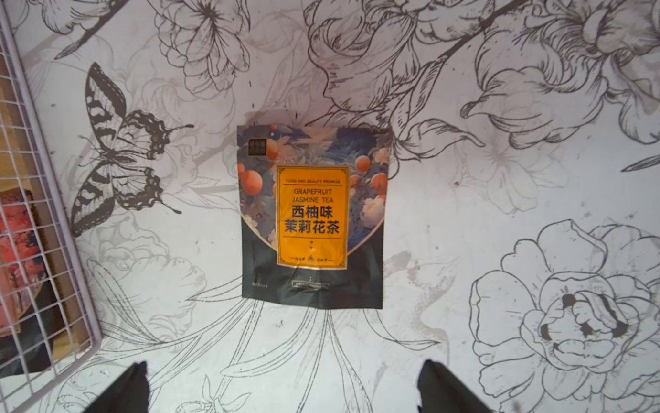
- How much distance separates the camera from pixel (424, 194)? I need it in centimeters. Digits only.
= 17.8
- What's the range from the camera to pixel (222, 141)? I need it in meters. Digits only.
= 0.169
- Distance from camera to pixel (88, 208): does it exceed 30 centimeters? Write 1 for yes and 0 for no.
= 0
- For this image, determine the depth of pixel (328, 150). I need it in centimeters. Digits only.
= 16.8
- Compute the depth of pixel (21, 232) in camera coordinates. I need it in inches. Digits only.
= 5.7
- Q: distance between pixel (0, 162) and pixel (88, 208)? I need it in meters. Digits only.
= 0.048
